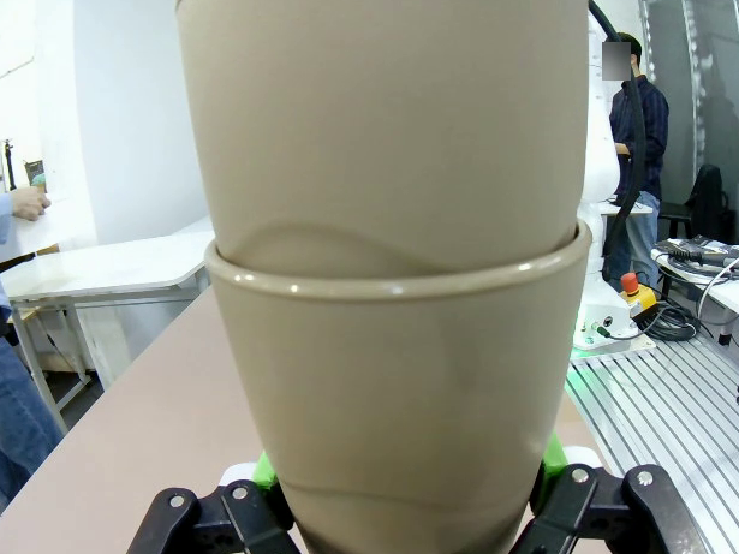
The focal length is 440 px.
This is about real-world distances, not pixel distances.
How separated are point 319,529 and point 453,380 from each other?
5.5cm

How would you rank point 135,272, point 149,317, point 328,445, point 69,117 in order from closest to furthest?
point 328,445, point 135,272, point 69,117, point 149,317

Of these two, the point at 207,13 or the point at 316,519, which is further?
the point at 316,519

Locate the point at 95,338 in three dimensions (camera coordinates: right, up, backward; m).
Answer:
(-1.425, -0.311, -1.943)

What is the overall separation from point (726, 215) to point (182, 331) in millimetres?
3302

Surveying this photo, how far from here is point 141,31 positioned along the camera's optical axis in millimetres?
1931

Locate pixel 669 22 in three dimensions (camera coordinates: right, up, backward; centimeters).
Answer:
(231.8, 198.1, -236.7)

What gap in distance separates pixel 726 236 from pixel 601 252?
2.608 m

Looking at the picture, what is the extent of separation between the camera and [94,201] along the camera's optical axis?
1.734m

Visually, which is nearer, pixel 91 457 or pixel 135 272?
pixel 91 457

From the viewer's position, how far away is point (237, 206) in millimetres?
63

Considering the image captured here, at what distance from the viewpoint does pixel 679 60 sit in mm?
2416

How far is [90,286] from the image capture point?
107.3 centimetres

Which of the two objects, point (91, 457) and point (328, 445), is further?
point (91, 457)

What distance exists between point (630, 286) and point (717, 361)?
26.6cm

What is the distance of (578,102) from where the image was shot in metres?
0.058

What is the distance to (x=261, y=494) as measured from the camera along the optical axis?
9.3 cm

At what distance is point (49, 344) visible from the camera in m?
2.307

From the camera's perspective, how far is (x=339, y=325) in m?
0.061

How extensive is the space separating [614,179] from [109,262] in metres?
1.476

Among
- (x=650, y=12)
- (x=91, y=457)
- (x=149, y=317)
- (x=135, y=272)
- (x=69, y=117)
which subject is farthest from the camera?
(x=650, y=12)

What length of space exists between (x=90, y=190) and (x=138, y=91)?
2.260 ft

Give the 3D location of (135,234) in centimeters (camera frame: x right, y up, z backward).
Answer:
(-123.7, 22.8, -207.2)
